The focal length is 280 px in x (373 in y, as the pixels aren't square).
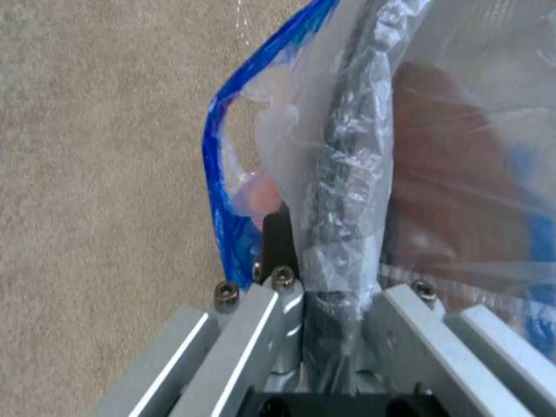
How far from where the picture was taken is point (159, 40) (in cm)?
38.0

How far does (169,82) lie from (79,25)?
0.12 metres

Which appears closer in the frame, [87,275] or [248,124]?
[87,275]

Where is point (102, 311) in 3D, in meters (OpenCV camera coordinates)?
(-0.211, 0.096, 0.337)

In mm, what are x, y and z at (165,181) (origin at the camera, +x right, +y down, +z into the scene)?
(-147, -24, 369)

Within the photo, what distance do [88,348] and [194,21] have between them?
0.34m

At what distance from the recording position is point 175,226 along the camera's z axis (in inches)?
14.52

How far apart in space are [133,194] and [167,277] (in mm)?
91

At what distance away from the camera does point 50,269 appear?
1.069 ft

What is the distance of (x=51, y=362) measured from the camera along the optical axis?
1.046 feet

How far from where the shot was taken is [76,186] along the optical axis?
340mm

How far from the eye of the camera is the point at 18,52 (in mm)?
334

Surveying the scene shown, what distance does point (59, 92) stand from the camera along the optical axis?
342 millimetres

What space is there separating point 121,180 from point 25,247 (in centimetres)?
11.5

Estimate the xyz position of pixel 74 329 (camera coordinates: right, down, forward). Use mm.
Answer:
(-238, 110, 328)

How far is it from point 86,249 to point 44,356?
0.321 feet

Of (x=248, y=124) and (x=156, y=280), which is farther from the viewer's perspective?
(x=248, y=124)

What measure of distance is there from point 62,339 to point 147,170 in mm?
176

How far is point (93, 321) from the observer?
33.4cm

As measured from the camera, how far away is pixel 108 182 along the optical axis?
0.35 meters
